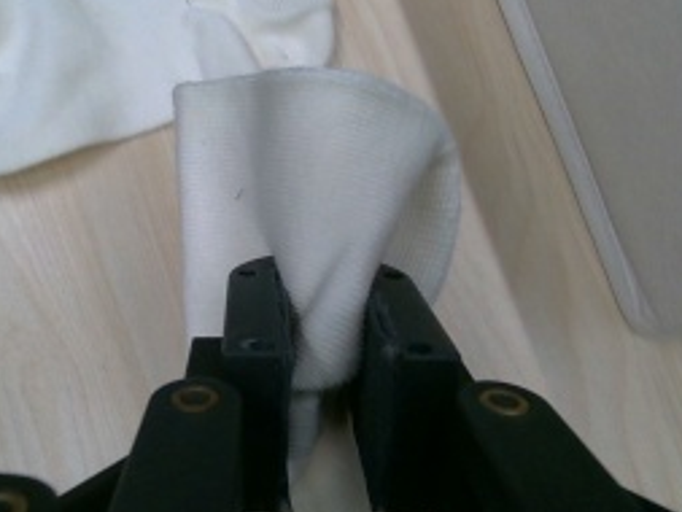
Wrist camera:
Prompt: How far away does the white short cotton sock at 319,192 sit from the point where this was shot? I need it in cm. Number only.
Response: 10.0

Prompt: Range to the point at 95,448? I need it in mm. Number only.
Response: 183

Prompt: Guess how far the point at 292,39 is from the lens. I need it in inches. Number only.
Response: 8.5

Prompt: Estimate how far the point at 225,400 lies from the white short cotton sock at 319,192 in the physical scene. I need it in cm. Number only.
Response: 4.4

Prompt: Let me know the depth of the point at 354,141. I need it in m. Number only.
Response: 0.100

